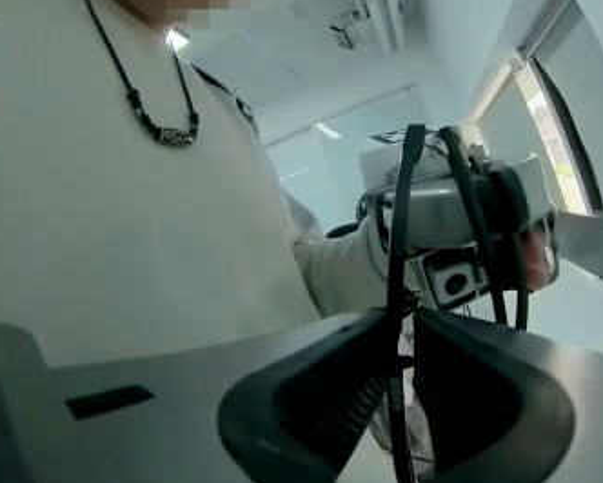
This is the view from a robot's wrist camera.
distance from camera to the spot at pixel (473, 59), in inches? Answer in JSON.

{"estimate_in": 43.7}

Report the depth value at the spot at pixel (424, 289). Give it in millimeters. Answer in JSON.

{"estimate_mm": 186}

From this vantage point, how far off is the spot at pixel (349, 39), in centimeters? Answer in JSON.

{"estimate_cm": 215.7}

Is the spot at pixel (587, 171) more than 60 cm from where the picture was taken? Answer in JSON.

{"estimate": true}

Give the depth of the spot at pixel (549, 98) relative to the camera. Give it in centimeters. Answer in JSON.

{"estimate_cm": 79.3}

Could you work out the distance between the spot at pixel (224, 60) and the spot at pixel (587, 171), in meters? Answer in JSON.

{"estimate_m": 3.448}

